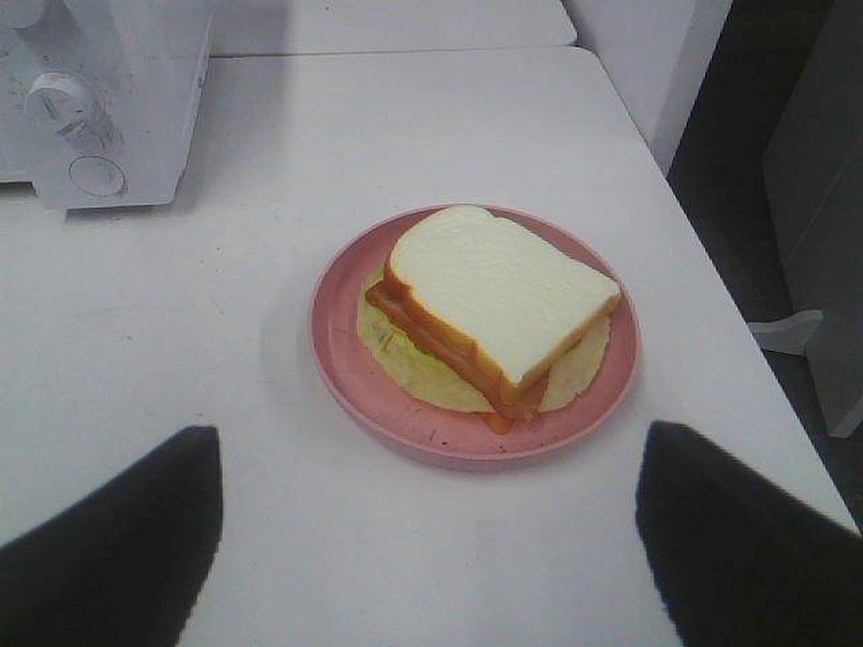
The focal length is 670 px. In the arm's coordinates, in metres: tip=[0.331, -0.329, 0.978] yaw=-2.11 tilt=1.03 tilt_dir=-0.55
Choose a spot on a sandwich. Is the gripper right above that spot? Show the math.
Sandwich: at (496, 305)
Going straight down, the gripper lands: below the image
Error right in the image ≈ 0.049 m
Error up in the image ≈ 0.194 m
Image right, in the arm's axes = (cos(yaw), sin(yaw)) = (cos(-2.11), sin(-2.11)) = (-0.513, -0.858)
Image up, in the arm's axes = (-sin(yaw), cos(yaw)) = (0.858, -0.513)
Move = error right · image right + error up · image up = 0.049 · (-0.513, -0.858) + 0.194 · (0.858, -0.513) = (0.141, -0.142) m
Goal = tip + move = (0.331, -0.329) + (0.141, -0.142) = (0.472, -0.471) m
Length of the move = √(0.141² + (-0.142)²) = 0.200 m
Lined up (within 0.02 m)? 0.200 ≥ 0.02, so no
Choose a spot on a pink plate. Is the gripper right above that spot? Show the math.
Pink plate: at (336, 352)
Going straight down, the gripper lands: below the image
Error right in the image ≈ -0.048 m
Error up in the image ≈ 0.188 m
Image right, in the arm's axes = (cos(yaw), sin(yaw)) = (cos(-2.11), sin(-2.11)) = (-0.513, -0.858)
Image up, in the arm's axes = (-sin(yaw), cos(yaw)) = (0.858, -0.513)
Move = error right · image right + error up · image up = -0.048 · (-0.513, -0.858) + 0.188 · (0.858, -0.513) = (0.186, -0.055) m
Goal = tip + move = (0.331, -0.329) + (0.186, -0.055) = (0.517, -0.384) m
Length of the move = √(0.186² + (-0.055)²) = 0.194 m
Lined up (within 0.02 m)? 0.194 ≥ 0.02, so no
